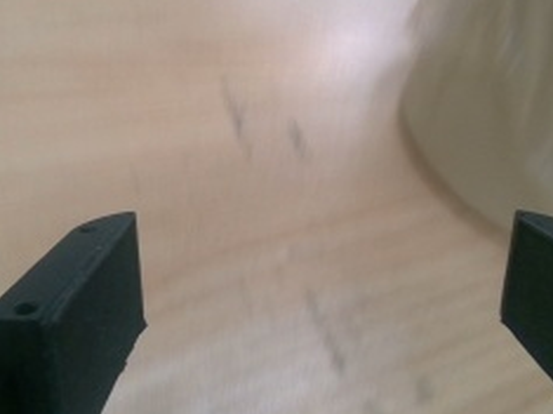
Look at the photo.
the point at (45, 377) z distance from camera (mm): 64
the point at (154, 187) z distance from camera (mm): 178
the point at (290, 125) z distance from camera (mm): 206
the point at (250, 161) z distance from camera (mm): 192
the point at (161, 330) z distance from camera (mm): 148
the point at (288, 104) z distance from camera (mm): 213
